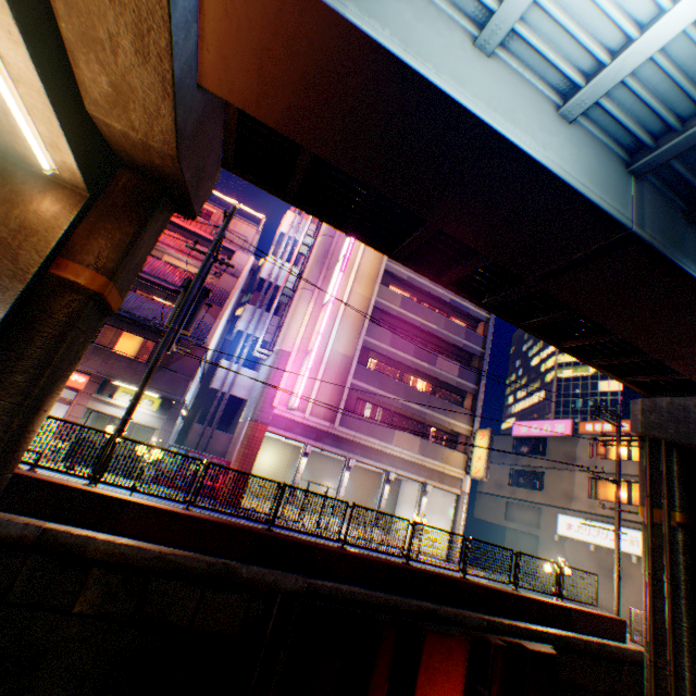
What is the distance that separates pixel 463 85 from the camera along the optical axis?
4848 millimetres

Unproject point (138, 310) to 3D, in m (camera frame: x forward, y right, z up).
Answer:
(18.23, -10.97, 1.97)

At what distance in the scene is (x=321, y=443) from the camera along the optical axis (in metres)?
21.0

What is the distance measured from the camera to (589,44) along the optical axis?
4957 millimetres

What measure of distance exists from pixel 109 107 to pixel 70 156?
1124 millimetres

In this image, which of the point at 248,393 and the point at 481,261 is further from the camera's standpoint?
the point at 248,393

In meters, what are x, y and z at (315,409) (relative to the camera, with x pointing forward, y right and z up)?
(21.30, -1.96, -3.76)

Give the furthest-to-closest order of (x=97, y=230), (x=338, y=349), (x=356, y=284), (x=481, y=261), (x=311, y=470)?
1. (x=311, y=470)
2. (x=356, y=284)
3. (x=338, y=349)
4. (x=481, y=261)
5. (x=97, y=230)

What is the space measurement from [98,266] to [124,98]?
3.09 metres

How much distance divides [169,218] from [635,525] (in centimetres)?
3116

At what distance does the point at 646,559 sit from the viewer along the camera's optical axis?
1243 cm

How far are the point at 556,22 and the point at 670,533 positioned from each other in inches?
629

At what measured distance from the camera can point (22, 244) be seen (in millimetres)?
6090

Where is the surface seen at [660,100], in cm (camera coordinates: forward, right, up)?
(542, 487, 385)

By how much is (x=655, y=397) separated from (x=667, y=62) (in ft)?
43.7

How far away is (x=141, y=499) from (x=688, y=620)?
1709 centimetres

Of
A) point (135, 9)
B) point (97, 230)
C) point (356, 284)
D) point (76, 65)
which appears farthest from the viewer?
point (356, 284)

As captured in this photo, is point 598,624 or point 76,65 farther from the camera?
point 598,624

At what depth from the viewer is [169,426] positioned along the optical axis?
18.1 metres

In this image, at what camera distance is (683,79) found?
5043 millimetres

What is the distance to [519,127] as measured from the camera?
515 cm

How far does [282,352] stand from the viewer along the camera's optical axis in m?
21.4
